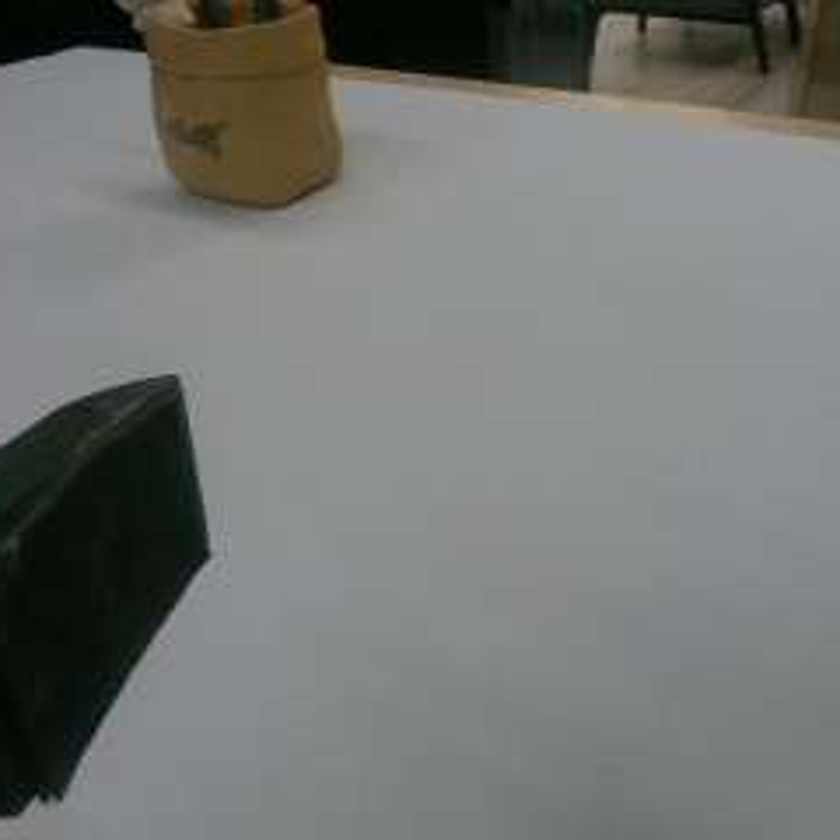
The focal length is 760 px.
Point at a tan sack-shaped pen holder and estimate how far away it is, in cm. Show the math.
Position in the image: (243, 113)
Edge pixels: (154, 118), (327, 91)
Size in pixels = sqrt((327 - 154)^2 + (118 - 91)^2) = 175 px
True size ≈ 8.0 cm
Depth = focal length * true size / size in pixels = 760 * 8.0 / 175 = 34.7 cm
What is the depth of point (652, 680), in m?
0.154
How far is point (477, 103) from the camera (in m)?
0.479
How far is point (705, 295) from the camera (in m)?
0.279
